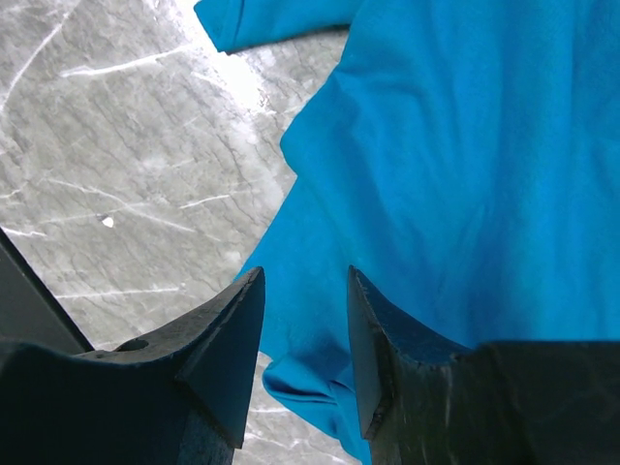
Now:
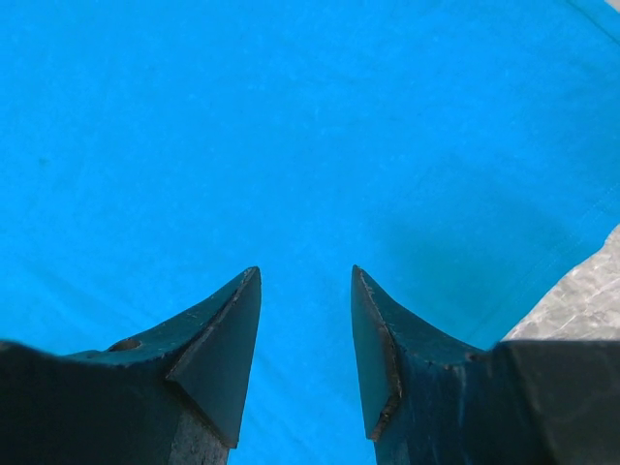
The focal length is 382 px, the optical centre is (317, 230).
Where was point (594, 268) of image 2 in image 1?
out of view
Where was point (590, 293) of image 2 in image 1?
out of view
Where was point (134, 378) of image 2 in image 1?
on the gripper
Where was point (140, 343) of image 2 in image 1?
on the gripper
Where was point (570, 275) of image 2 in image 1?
out of view
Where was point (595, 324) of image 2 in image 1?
out of view
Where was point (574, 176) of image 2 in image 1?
out of view
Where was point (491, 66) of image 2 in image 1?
out of view
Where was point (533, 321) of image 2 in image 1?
out of view
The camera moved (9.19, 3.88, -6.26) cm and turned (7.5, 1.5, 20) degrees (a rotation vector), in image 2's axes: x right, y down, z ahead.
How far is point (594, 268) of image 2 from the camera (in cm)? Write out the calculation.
Same point in image 1: out of view, so can't triangulate
Depth ≈ 25.2 cm
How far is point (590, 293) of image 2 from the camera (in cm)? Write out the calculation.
Same point in image 1: out of view, so can't triangulate
Depth ≈ 25.5 cm
